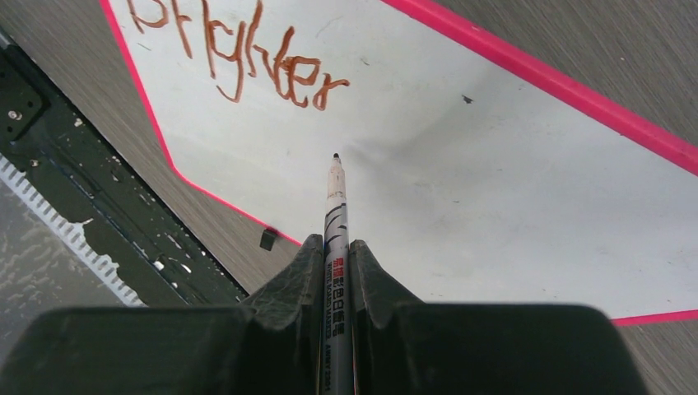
Question: How far away does pixel (355, 137) sit from the point where this was shot?
(A) 15.8 in (B) 7.3 in
Answer: B

Question: Identify the one closer to the camera: pixel (634, 336) or the marker at pixel (336, 206).
(A) the marker at pixel (336, 206) (B) pixel (634, 336)
Answer: A

Question: Measure the straight-line distance from pixel (214, 131) to the marker at pixel (336, 206).
(A) 8.6 in (B) 5.4 in (C) 13.7 in (D) 21.8 in
Answer: B

Question: In the actual world, pixel (690, 254) is how far from pixel (634, 336)?
(A) 11.5 in (B) 22.1 in (C) 6.0 in
Answer: A

Question: what depth is pixel (486, 164) at
(A) 6.2 in (B) 4.2 in (C) 9.1 in
Answer: A

Question: Say the depth of pixel (658, 222).
(A) 2.5 in (B) 1.7 in (C) 3.7 in (D) 5.5 in
Answer: D

Question: In this picture, how far from the camera is pixel (690, 254)?
(A) 9.9 in (B) 2.0 in (C) 5.8 in (D) 3.4 in
Answer: C

Question: Quick one: depth of pixel (677, 151)?
(A) 9.8 in (B) 4.5 in
Answer: B

